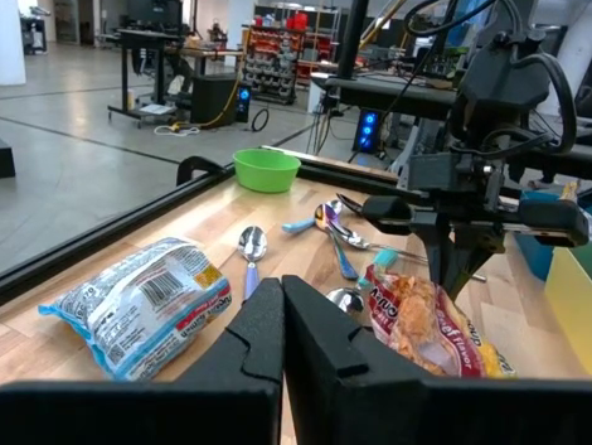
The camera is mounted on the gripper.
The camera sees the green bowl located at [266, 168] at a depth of 69.4 centimeters.
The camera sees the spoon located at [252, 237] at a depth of 50.4 centimeters.
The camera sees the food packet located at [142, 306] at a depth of 30.1 centimeters.
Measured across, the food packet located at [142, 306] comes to 11.3 centimeters.
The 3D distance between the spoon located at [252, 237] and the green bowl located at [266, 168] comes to 22.1 centimeters.
